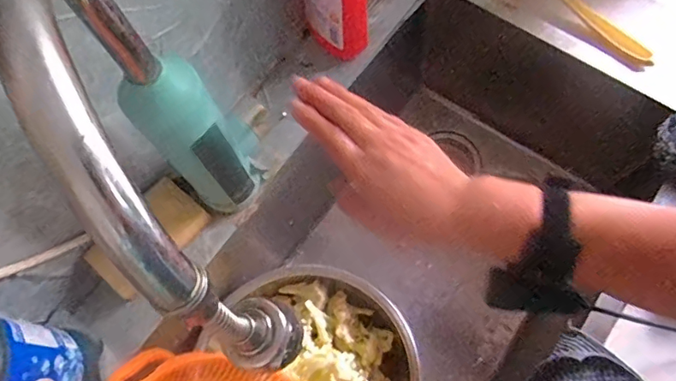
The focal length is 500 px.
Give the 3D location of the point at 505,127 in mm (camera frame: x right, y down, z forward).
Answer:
(254, -95, 752)

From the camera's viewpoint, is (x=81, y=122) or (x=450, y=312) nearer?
(x=81, y=122)

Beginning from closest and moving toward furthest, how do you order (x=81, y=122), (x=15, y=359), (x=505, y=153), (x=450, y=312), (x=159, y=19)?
(x=81, y=122) < (x=15, y=359) < (x=159, y=19) < (x=450, y=312) < (x=505, y=153)

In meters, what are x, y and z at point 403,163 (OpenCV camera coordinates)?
(0.050, -0.020, 0.376)

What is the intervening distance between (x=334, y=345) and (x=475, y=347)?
0.642 ft

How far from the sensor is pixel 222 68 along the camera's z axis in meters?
0.531

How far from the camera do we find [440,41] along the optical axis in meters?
0.704

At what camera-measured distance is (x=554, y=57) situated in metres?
0.603

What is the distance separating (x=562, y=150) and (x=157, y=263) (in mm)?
657

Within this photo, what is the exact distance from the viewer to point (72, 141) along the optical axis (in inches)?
6.62

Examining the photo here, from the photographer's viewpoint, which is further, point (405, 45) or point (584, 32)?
point (405, 45)

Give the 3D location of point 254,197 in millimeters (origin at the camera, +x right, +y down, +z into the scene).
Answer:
(-88, 8, 547)

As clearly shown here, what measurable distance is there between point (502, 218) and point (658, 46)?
7.319 ft

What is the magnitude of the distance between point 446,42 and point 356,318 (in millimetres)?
394

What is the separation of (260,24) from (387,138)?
235mm

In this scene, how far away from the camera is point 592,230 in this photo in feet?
1.095

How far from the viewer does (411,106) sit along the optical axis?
813mm

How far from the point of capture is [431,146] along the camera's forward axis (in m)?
0.400

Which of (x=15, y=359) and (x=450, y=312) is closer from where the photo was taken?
(x=15, y=359)

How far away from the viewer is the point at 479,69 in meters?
0.699

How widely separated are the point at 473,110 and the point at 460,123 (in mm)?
31

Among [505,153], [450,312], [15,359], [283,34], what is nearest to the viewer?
[15,359]

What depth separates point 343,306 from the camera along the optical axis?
0.627 m
